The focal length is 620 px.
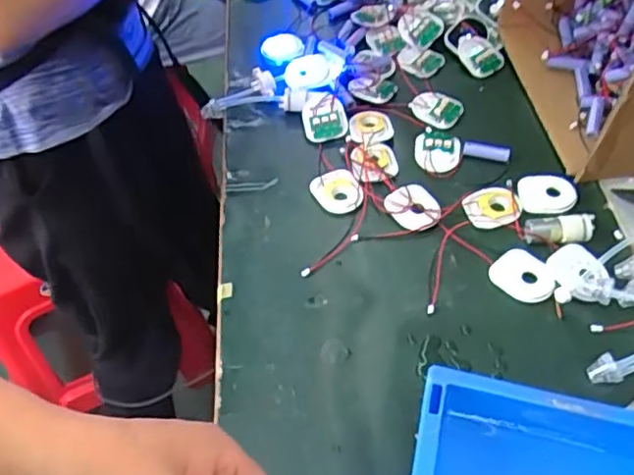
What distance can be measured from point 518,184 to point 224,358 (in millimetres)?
361

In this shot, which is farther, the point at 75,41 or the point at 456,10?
the point at 456,10

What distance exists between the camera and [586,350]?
1.803 ft

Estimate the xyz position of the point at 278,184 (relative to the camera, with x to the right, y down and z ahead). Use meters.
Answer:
(-0.043, -0.060, 0.687)

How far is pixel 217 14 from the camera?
51.01 inches

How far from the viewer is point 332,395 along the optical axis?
0.53 meters

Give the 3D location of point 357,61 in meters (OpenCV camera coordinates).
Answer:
(0.052, -0.226, 0.790)

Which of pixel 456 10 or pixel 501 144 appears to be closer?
pixel 501 144

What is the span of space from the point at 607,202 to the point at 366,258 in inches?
10.33

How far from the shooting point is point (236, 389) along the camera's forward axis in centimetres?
53.7

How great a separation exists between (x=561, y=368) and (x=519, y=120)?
308mm

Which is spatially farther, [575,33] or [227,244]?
[575,33]

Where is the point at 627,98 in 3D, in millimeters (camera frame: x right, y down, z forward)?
(277, -124, 549)

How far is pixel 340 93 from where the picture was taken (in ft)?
2.45

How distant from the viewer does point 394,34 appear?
821 mm

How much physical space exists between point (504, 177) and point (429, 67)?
0.659 feet

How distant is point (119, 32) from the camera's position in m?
0.65

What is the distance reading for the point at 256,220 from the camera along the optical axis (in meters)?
0.66

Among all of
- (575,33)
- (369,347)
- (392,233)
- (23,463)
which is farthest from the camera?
(575,33)

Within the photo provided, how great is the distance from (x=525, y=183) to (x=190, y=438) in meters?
0.51

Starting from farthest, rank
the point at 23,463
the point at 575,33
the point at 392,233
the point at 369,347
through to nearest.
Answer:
the point at 575,33 → the point at 392,233 → the point at 369,347 → the point at 23,463

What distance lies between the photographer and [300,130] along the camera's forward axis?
73.9 cm

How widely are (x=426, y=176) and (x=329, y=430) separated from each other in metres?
0.31
